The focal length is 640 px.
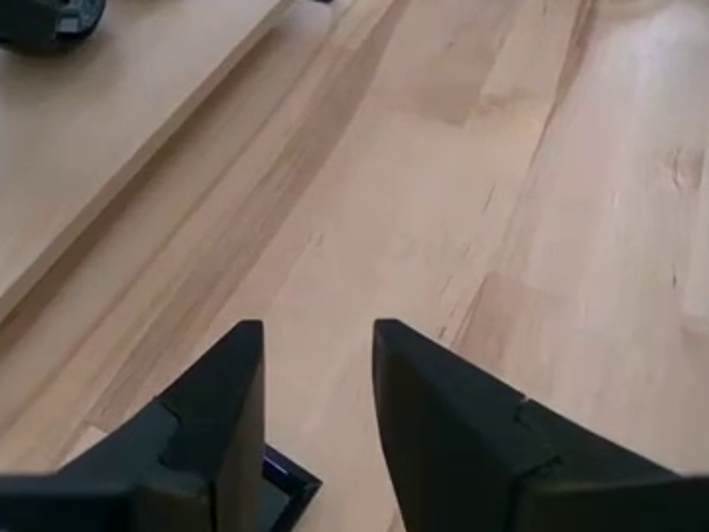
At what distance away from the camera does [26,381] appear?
0.283 meters

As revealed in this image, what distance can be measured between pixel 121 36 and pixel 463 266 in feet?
0.815

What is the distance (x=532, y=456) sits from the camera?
6.4 centimetres

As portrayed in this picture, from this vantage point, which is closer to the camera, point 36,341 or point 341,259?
point 36,341

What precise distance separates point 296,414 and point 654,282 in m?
0.202

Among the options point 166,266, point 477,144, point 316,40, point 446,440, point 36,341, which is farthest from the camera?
point 316,40

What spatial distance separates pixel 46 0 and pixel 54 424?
180 mm

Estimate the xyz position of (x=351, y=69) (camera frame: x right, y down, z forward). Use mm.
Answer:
(-3, -138, 447)

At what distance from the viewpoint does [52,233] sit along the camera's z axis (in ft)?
0.920

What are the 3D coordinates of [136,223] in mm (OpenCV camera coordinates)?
(-123, -24, 347)

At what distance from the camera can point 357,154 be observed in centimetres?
39.6

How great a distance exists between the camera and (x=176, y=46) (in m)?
0.375

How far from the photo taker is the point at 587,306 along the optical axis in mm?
342

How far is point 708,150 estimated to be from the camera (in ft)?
1.389

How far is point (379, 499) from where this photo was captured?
0.891 ft

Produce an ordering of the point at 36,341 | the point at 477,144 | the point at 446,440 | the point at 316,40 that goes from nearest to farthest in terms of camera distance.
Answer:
the point at 446,440 → the point at 36,341 → the point at 477,144 → the point at 316,40

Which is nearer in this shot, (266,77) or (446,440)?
(446,440)

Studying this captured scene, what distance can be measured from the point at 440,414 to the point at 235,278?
264mm

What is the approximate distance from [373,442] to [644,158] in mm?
255

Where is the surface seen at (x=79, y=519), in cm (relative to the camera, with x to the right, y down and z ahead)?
(-1.5, 1.4, 3.3)

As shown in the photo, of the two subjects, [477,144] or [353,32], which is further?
[353,32]

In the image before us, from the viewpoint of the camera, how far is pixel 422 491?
84 millimetres

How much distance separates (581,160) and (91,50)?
307 millimetres
